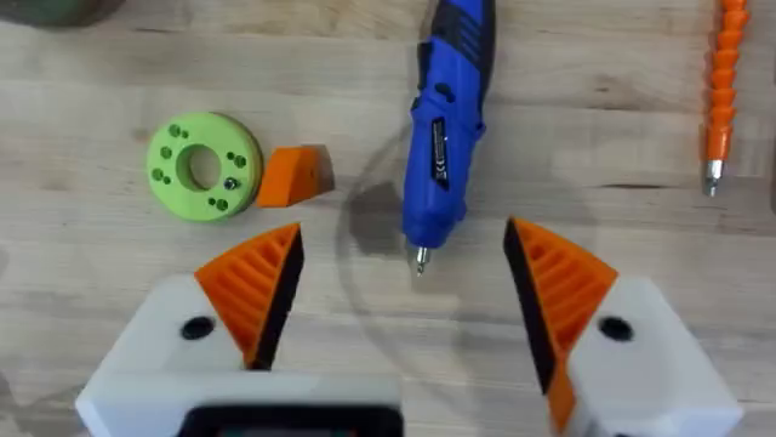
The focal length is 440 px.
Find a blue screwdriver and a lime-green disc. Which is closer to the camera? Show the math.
Blue screwdriver: pixel (456, 52), depth ≈ 31.3 cm
Lime-green disc: pixel (203, 129), depth ≈ 34.9 cm
Depths: 31.3 < 34.9
Closer to the camera: blue screwdriver
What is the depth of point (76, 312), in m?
0.397
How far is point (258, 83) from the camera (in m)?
0.361
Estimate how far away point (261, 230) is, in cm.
37.7
